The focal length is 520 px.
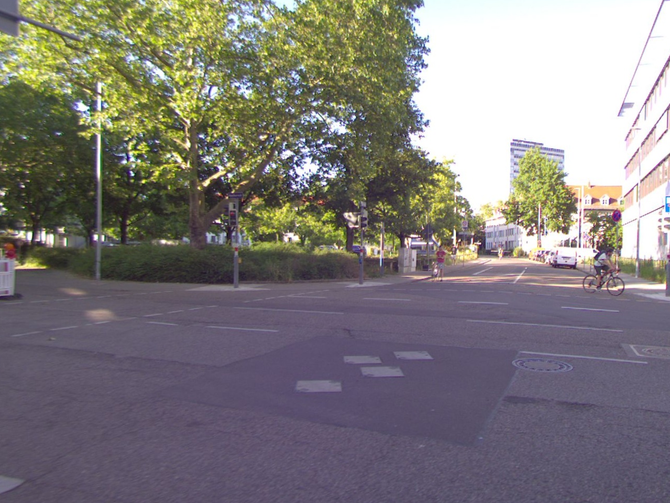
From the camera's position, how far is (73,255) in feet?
98.9

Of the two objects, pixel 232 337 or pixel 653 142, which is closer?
pixel 232 337

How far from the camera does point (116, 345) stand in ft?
25.8

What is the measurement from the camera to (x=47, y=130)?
100ft

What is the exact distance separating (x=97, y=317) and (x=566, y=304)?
1134cm

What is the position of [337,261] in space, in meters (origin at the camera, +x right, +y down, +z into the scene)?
(0.18, 0.43, 23.83)

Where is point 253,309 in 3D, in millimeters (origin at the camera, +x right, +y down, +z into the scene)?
(-1866, 1303, 12413)

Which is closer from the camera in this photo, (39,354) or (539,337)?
(39,354)

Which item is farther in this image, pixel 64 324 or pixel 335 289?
pixel 335 289

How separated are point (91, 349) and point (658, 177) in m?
49.8

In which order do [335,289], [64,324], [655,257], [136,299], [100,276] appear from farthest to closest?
[655,257] > [100,276] > [335,289] > [136,299] > [64,324]

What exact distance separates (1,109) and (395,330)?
26.4 m

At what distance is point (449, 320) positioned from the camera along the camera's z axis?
406 inches

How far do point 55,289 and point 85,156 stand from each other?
16736mm

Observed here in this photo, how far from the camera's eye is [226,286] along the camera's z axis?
20228 millimetres

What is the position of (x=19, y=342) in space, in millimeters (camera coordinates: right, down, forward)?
(-4658, 1296, 8301)

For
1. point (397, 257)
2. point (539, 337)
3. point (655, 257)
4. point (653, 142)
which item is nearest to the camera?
point (539, 337)

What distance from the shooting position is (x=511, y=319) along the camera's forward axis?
1075cm

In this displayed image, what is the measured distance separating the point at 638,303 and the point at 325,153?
63.8ft

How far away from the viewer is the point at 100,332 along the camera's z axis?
9.10 metres

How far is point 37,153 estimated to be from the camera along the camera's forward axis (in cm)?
3076

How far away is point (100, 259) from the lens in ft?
77.9

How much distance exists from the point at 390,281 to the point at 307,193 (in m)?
11.4
